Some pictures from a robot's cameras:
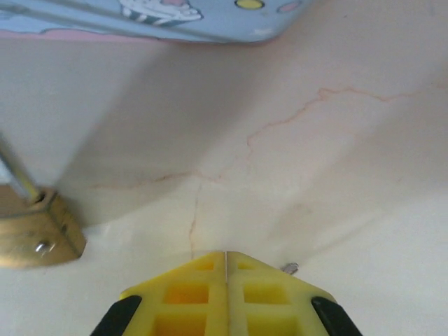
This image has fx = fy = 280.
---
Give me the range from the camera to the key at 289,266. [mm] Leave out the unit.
102
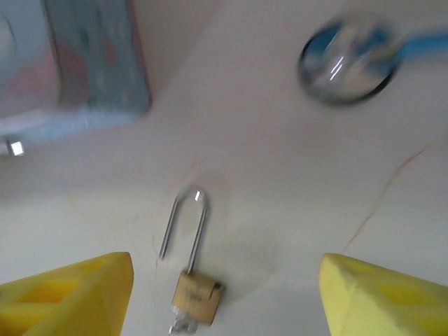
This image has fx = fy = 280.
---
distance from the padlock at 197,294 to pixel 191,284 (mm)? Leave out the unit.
7
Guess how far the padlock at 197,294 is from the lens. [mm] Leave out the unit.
172
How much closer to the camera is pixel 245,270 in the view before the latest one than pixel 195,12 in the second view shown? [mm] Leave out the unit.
90
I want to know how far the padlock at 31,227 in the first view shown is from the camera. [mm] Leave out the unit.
73
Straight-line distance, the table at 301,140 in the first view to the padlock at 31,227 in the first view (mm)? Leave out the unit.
84
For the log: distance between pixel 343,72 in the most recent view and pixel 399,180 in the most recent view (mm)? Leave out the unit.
65
